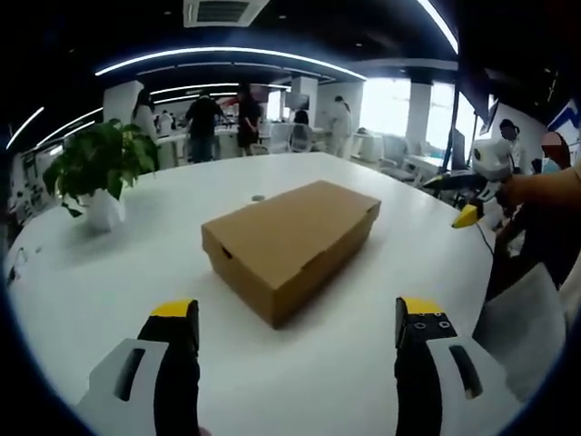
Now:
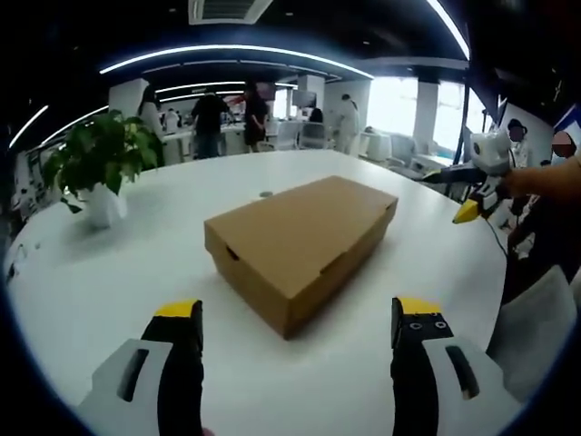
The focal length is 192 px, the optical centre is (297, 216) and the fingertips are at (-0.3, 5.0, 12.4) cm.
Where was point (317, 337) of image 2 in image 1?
[305, 326]
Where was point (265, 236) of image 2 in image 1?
[256, 237]
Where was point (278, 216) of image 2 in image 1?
[268, 220]
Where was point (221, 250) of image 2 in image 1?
[217, 250]
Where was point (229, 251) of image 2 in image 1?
[224, 250]
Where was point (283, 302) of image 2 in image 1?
[269, 293]
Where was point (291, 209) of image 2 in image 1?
[280, 213]
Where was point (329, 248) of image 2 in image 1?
[312, 247]
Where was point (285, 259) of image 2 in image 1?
[272, 257]
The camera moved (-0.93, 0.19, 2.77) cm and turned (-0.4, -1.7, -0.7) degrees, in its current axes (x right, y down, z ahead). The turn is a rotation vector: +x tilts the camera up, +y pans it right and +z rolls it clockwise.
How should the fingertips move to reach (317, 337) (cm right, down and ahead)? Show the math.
Match in image 1: (305, 326)
Lens distortion: too large to triangulate
Estimated depth ≈ 19.1 cm
Right of the camera ≈ 2.3 cm
Down from the camera ≈ 14.1 cm
Offset = (right, down, depth) - fingertips = (2.3, 14.1, 19.1) - (-0.3, 5.0, 12.4) = (2.6, 9.1, 6.7) cm
Between the fingers? no
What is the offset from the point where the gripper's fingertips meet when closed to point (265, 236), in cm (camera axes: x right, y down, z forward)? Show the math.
Match in image 1: (256, 237)
Lens distortion: small
Corrected for the turn = (256, 237) rotated by (0.4, 1.7, 0.7) degrees = (262, 235)
Shift in x = 262 - 265 = -3 px, too small to triangulate
Estimated depth ≈ 20.8 cm
Right of the camera = (x - centre x) · depth / focal length = (265 - 297) · 20.8 / 192 = -3.5 cm
Down from the camera = (y - centre y) · depth / focal length = (236 - 216) · 20.8 / 192 = 2.2 cm
Offset = (right, down, depth) - fingertips = (-3.5, 2.2, 20.8) - (-0.3, 5.0, 12.4) = (-3.2, -2.8, 8.4) cm
Between the fingers? no
